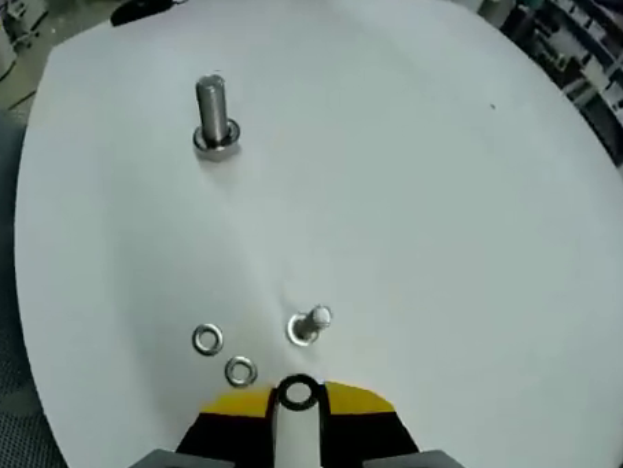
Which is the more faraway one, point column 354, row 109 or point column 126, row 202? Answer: Point column 354, row 109
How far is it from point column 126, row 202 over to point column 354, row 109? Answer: Approx. 0.223 m
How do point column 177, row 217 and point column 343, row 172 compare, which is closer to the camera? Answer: Point column 177, row 217
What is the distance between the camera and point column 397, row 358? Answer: Approx. 0.176 m
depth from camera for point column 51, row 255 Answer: Approx. 0.159 m
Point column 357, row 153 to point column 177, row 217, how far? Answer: Approx. 0.155 m
